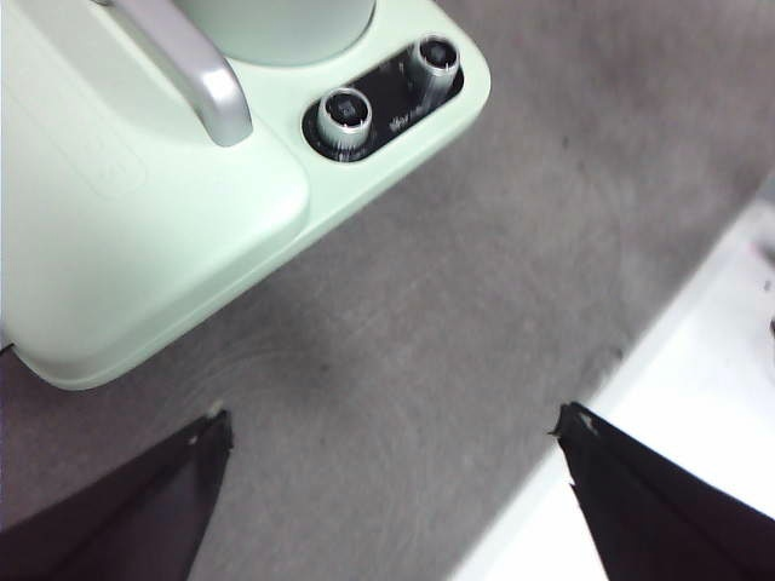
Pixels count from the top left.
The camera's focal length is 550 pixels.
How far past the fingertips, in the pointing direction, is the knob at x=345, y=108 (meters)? The knob at x=345, y=108 is 0.26m ahead.
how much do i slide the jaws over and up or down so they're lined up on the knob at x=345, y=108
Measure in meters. Adjust 0.03m left and 0.06m up.
